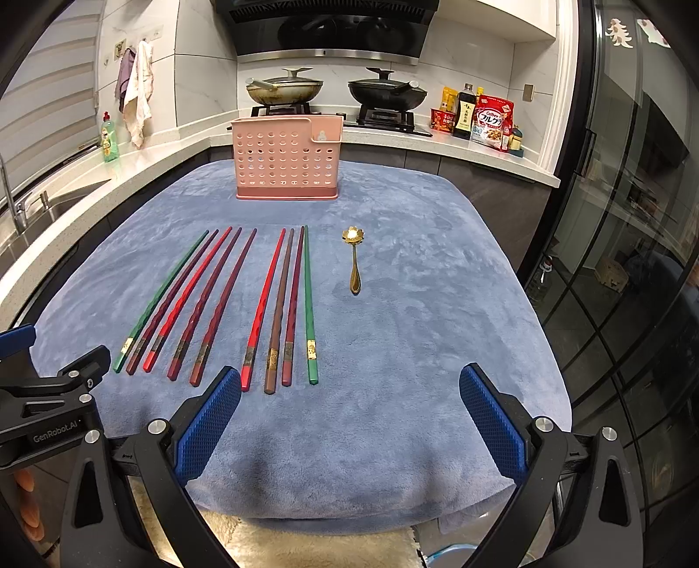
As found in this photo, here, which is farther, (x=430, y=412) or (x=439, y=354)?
(x=439, y=354)

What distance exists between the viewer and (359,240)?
35.2 centimetres

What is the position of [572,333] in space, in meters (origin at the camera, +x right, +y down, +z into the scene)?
(1.323, 0.236, 1.212)

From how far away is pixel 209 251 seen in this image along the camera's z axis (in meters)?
0.317

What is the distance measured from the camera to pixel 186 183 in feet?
1.671

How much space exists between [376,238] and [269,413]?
0.877 ft

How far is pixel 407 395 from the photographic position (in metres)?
0.203

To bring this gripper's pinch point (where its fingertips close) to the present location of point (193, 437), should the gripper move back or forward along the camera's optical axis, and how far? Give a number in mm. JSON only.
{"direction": "back", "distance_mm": 63}

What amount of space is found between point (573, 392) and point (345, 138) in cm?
143.1

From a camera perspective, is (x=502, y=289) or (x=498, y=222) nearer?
(x=502, y=289)

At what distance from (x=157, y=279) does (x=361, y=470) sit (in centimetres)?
30.3

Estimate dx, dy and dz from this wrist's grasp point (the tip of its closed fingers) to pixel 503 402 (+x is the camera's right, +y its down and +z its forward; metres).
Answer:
(0.053, 0.002, -0.049)

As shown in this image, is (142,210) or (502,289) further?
(142,210)

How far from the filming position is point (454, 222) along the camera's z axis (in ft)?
1.424

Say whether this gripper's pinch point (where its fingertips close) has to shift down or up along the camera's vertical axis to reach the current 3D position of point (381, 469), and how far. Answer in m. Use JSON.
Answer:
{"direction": "down", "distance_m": 0.084}

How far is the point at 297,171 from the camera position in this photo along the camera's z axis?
412 millimetres

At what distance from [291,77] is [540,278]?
154.8 cm

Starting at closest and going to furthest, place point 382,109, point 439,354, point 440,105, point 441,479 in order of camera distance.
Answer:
point 441,479
point 439,354
point 382,109
point 440,105

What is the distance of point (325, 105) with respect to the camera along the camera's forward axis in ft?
3.729

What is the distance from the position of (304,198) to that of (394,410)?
0.375 meters

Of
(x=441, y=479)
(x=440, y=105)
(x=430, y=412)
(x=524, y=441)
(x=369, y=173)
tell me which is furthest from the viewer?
(x=440, y=105)

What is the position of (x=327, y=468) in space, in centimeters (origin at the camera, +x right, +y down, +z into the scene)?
(-1.6, 11.8, 15.5)

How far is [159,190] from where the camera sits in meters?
0.541

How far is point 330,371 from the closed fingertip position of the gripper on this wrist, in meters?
0.092

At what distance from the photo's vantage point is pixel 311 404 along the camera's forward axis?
191 mm

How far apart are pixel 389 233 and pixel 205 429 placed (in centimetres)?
35.2

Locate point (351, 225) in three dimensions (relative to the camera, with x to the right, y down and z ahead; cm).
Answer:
(0.0, -10.0, 38.9)
